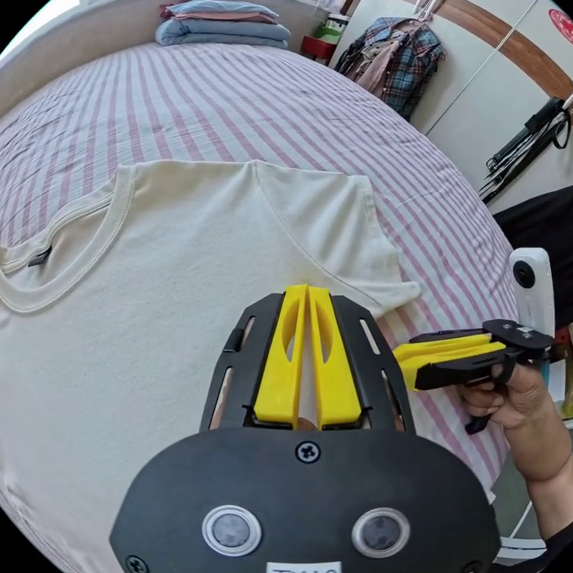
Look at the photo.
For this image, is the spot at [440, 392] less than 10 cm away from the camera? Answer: No.
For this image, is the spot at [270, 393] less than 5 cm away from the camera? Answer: No.
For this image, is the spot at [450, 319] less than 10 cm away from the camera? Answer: No.
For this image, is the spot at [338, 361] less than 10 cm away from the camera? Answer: Yes.
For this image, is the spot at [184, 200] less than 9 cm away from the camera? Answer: No.
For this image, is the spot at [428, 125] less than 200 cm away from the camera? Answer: Yes.
